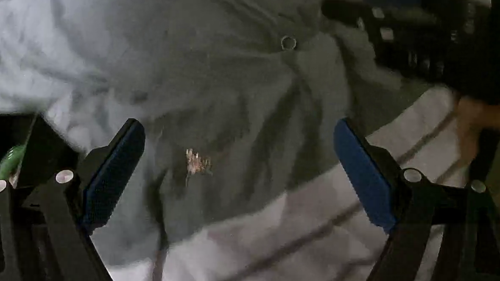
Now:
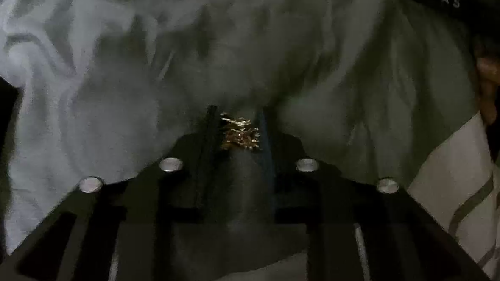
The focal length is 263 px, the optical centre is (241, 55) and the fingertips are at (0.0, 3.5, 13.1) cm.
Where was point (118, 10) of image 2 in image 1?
[132, 110]
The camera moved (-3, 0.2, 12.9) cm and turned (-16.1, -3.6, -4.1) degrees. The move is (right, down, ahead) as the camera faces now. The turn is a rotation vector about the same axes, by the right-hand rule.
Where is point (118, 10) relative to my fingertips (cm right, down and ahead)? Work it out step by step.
In image 1: (132, 110)
Lens distortion: too large to triangulate
Depth ≈ 13.0 cm
Right of the camera ≈ -6.7 cm
Down from the camera ≈ -2.4 cm
Offset = (right, down, depth) − fingertips = (-6.7, -2.4, 13.0) − (0.0, 3.5, 13.1) = (-6.7, -5.9, -0.1) cm
Between the fingers? no
